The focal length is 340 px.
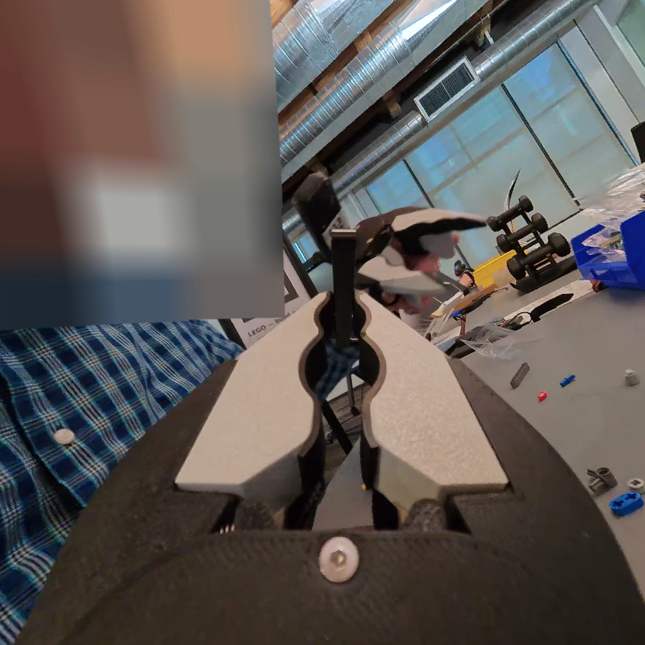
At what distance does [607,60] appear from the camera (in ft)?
12.549

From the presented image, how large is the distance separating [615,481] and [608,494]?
1.0 cm

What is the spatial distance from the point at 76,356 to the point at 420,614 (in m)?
0.323

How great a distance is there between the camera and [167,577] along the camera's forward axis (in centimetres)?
4.8

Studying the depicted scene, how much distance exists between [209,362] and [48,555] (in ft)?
0.776

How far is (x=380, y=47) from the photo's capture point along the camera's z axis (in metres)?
2.895

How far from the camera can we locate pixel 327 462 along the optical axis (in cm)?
208.0

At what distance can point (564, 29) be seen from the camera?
4021 millimetres

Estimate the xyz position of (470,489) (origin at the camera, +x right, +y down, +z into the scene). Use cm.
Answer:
(2.8, 3.1, 6.1)

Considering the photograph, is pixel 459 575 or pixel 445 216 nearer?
pixel 459 575

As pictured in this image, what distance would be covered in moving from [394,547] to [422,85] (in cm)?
543.6

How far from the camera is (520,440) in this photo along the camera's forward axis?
69mm

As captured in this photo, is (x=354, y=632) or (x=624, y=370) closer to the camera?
(x=354, y=632)

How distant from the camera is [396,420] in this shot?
0.247 feet

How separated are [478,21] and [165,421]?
5006 millimetres

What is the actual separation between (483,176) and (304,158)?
2669 millimetres

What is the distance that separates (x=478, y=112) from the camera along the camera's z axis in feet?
14.840

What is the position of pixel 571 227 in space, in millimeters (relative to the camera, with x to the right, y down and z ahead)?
(3198, -1213, 4132)

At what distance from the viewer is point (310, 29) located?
7.944 feet

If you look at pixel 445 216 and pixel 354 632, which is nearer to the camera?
pixel 354 632

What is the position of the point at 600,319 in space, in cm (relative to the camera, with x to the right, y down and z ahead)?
(37.7, -0.4, 43.2)
